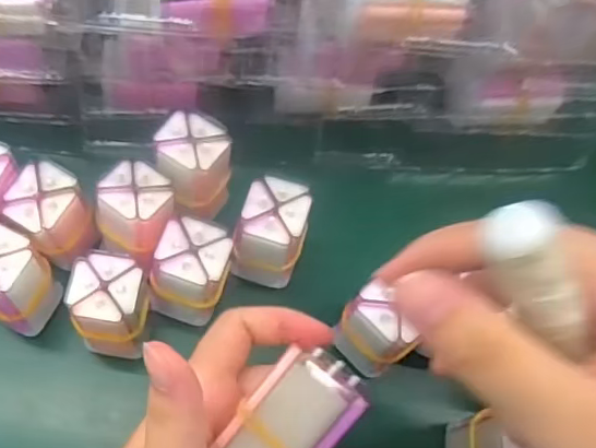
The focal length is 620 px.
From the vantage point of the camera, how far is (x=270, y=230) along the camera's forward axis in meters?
0.30

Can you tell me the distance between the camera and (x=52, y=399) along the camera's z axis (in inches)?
11.59

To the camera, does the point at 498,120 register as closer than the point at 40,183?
No

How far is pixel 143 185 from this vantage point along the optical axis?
300mm

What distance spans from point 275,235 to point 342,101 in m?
0.12

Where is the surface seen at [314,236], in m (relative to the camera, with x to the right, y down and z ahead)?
(0.009, 0.010, 0.422)

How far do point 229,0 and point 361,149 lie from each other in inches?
5.16

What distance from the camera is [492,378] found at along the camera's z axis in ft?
0.56

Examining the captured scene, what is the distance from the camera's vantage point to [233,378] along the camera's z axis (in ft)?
0.81

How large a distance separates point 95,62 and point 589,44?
0.25 m

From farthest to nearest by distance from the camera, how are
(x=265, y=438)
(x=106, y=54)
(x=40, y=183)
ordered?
1. (x=106, y=54)
2. (x=40, y=183)
3. (x=265, y=438)

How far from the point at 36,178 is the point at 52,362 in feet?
0.31

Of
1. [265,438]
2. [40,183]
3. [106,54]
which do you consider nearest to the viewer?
[265,438]

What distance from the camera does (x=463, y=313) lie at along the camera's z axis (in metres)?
0.17

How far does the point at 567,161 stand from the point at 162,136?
9.44 inches

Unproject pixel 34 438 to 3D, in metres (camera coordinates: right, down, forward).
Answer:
(-0.133, 0.108, 0.285)

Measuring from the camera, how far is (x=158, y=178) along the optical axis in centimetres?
30.5

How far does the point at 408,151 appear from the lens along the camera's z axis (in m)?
0.40

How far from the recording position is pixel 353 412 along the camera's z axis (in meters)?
0.21

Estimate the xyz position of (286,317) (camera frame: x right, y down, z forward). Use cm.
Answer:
(-0.6, 4.0, 26.1)

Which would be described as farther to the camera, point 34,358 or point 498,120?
point 498,120

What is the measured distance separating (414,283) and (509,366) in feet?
0.11
